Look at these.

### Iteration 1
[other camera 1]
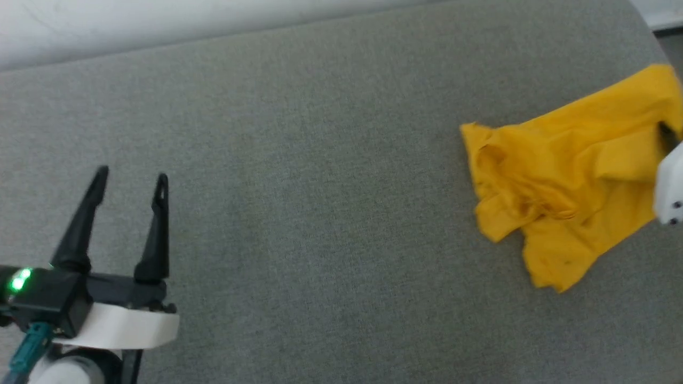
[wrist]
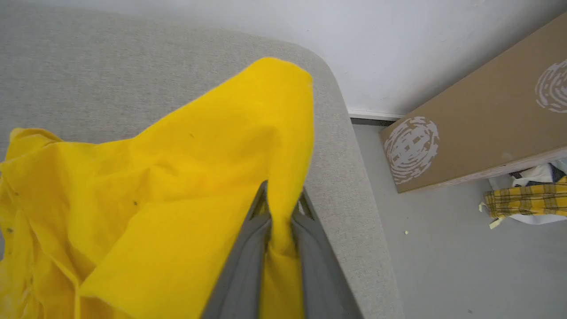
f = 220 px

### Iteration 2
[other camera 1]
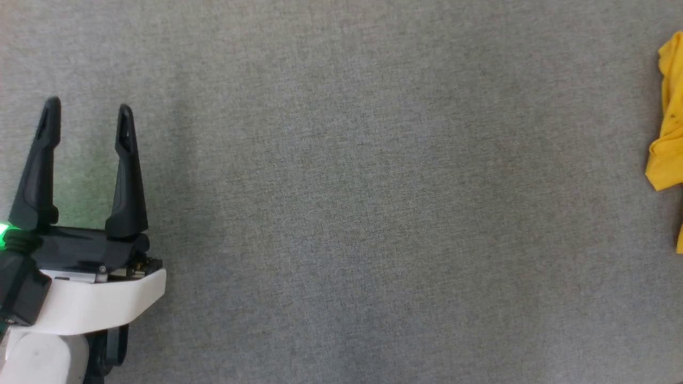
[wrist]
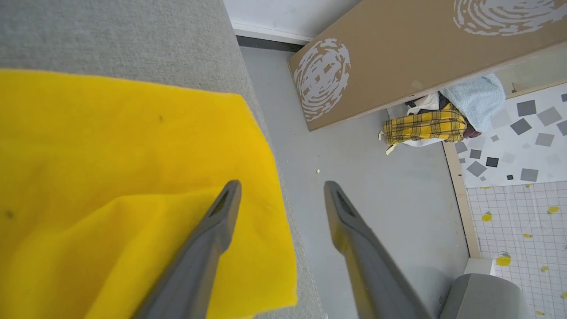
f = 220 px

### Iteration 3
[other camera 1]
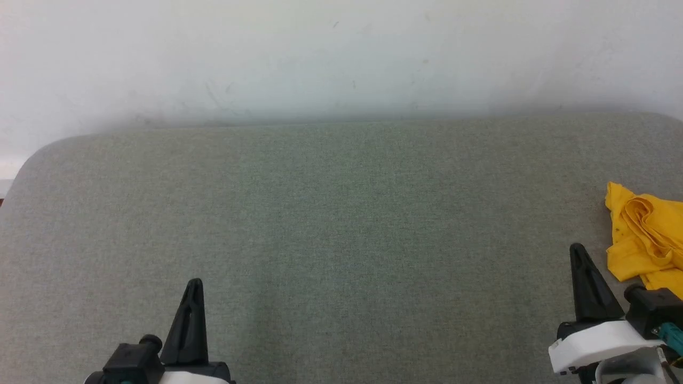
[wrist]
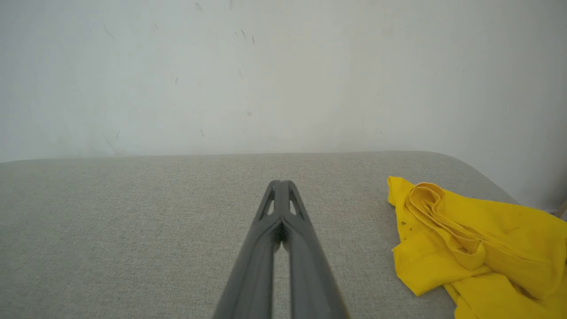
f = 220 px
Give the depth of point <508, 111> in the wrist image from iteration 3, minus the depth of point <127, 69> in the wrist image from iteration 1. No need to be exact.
255 mm.
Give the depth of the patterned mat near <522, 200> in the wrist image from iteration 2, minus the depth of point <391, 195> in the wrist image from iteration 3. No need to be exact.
791 mm.
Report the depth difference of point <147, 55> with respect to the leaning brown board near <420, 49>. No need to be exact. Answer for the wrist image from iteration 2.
-291 mm.
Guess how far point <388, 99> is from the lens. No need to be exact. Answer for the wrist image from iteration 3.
482 mm.
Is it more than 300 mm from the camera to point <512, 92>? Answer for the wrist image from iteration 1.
Yes.
